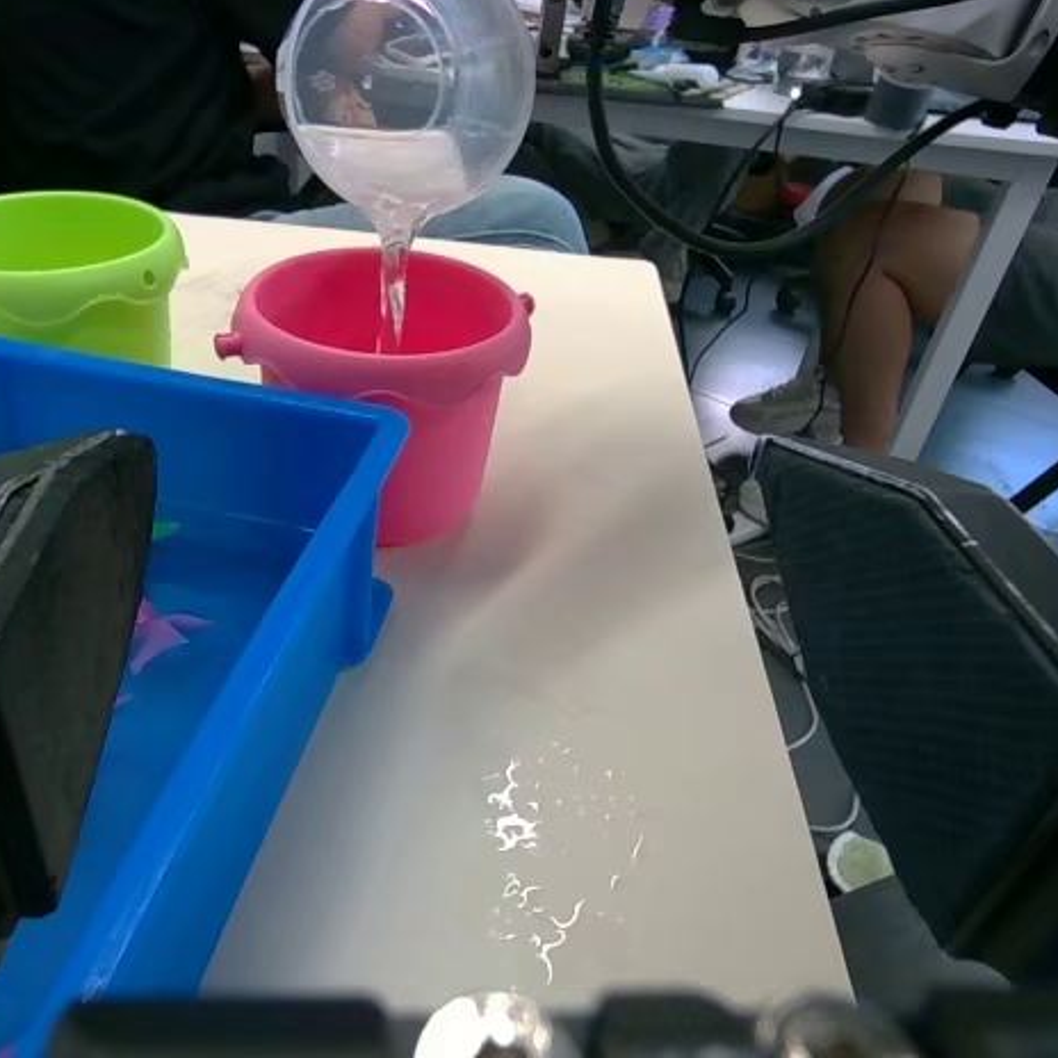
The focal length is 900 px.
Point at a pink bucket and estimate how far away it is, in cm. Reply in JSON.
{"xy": [391, 379], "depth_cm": 30.7}
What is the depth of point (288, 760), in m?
0.257
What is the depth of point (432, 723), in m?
0.289
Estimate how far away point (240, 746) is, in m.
0.190
